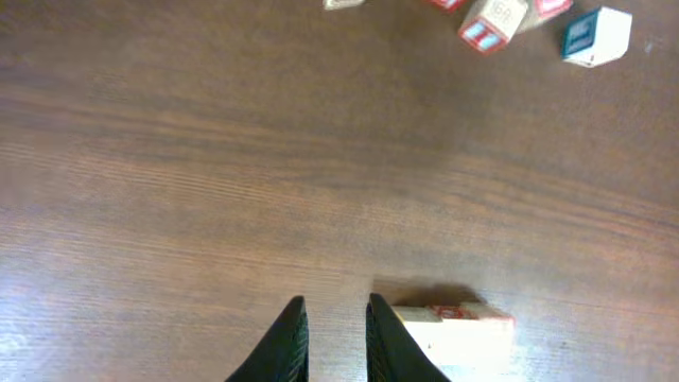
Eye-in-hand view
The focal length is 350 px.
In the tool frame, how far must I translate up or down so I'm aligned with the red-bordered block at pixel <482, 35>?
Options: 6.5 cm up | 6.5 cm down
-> 6.5 cm up
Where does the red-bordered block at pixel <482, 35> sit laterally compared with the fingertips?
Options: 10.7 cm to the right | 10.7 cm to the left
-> 10.7 cm to the right
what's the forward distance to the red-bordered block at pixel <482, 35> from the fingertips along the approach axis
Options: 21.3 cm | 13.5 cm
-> 21.3 cm
